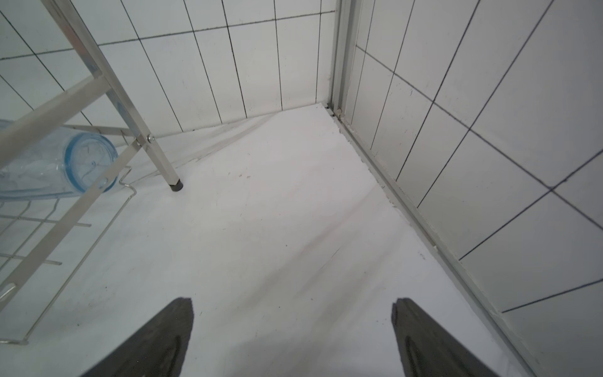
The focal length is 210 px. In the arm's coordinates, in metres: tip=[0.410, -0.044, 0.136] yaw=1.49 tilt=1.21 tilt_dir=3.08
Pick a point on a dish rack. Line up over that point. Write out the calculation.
Dish rack: at (49, 117)
Spot straight below the gripper: (300, 352)
Offset right in the image ≈ -0.176 m
Offset up in the image ≈ 0.110 m
Image right, in the arm's axes = (cos(yaw), sin(yaw)) = (cos(1.49), sin(1.49)) = (0.081, 0.997)
Image up, in the arm's axes = (-sin(yaw), cos(yaw)) = (-0.997, 0.081)
Move = offset right × image right + offset up × image up = -0.176 × (0.081, 0.997) + 0.110 × (-0.997, 0.081) = (-0.124, -0.167) m
New position = tip + move = (0.410, -0.044) + (-0.124, -0.167) = (0.286, -0.211) m
Distance to move = √((-0.124)² + (-0.167)²) = 0.208 m
Lined up to begin with (within 0.02 m)? 0.208 ≥ 0.02, so no
